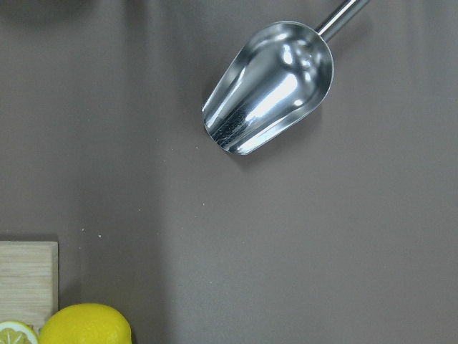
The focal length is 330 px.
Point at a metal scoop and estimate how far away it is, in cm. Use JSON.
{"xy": [277, 80], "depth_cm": 34.9}
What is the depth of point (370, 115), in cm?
37.7
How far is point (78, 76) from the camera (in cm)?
36.2
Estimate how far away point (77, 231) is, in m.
0.362
